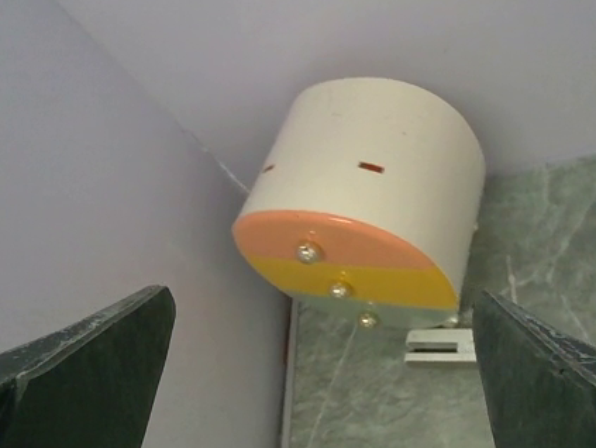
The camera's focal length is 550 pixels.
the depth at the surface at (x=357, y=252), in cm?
49.6
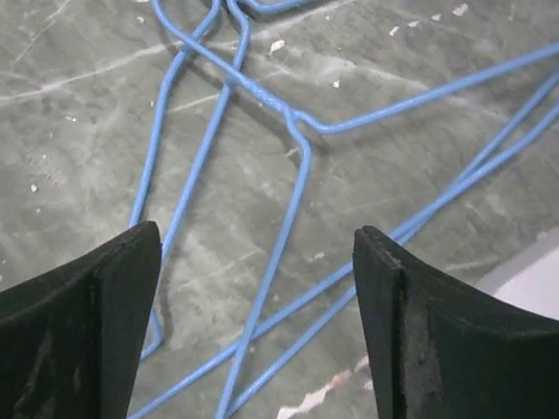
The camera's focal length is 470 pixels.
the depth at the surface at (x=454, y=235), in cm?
20.4
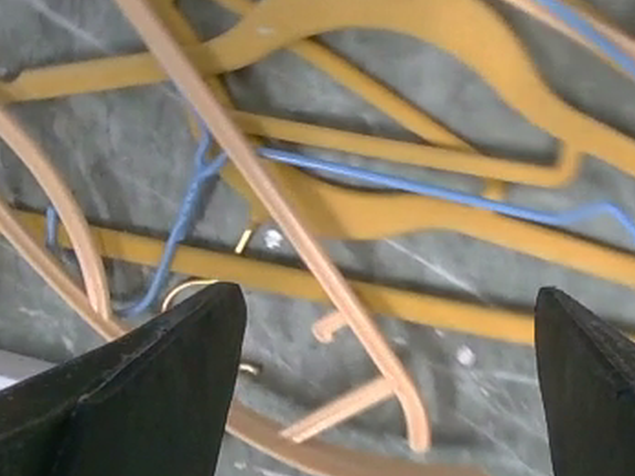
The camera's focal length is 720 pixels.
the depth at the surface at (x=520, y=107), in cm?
25.2
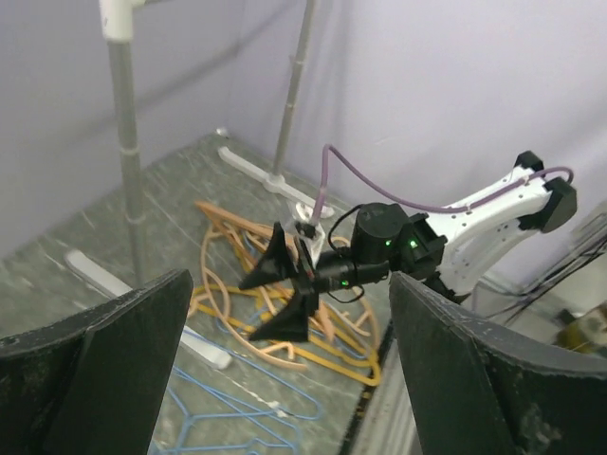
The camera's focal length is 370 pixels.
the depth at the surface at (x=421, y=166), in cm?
95.7
